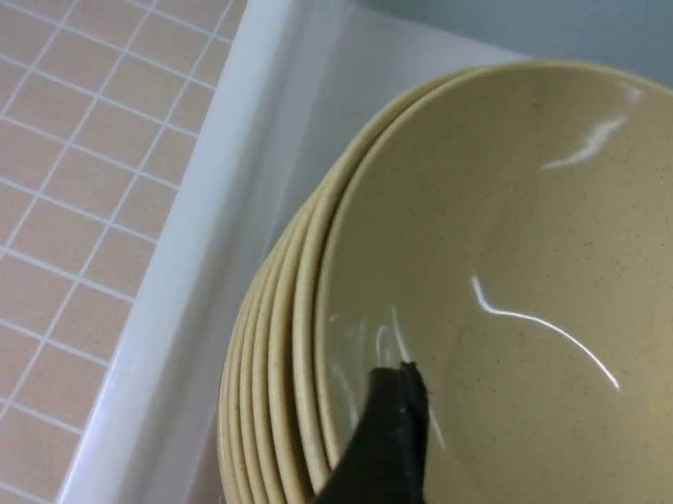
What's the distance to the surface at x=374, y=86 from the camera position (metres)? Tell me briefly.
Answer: Maybe 0.458 m.
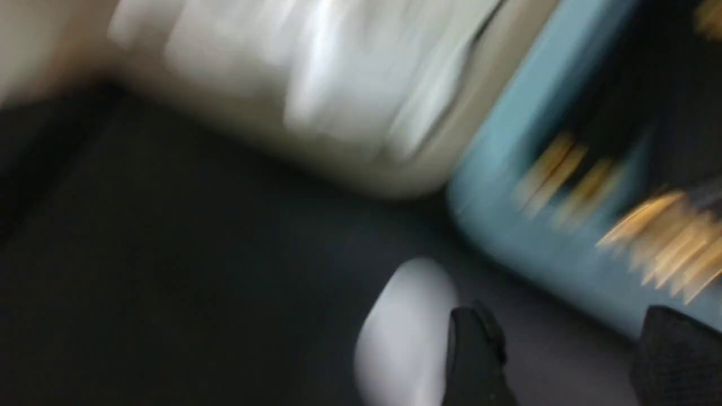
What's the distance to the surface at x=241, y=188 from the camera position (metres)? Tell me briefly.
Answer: Maybe 0.294 m.
